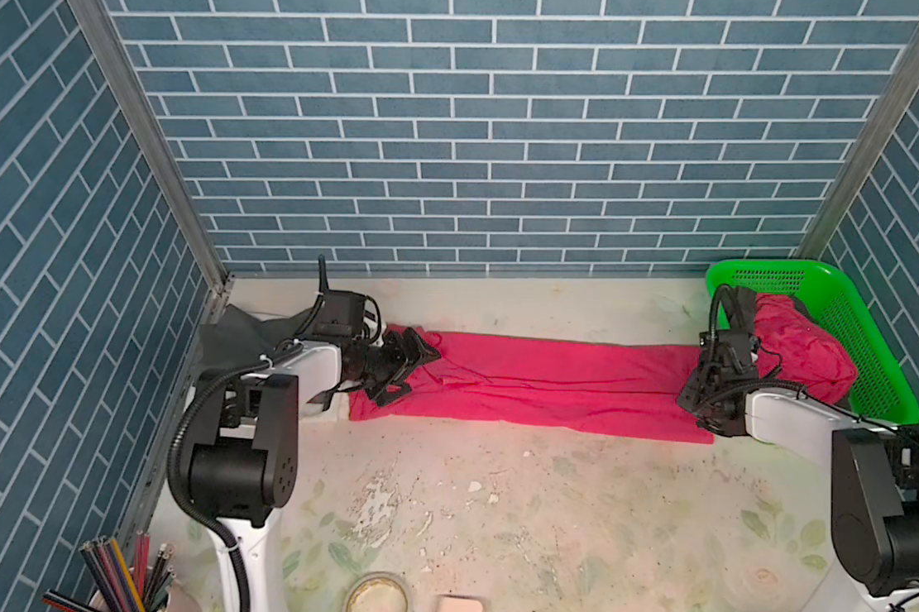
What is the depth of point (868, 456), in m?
0.511
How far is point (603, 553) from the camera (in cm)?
88.5
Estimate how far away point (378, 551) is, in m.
0.883
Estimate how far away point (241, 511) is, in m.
0.568
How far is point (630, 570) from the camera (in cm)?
86.8
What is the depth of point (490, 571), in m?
0.866
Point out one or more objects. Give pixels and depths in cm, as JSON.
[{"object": "tape roll", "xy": [377, 606], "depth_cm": 83.5}, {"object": "pink eraser block", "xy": [452, 606], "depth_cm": 80.7}]
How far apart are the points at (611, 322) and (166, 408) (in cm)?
83.3
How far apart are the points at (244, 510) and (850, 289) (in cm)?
105.7
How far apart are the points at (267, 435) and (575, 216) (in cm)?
76.9
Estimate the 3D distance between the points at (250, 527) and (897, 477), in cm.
59.6
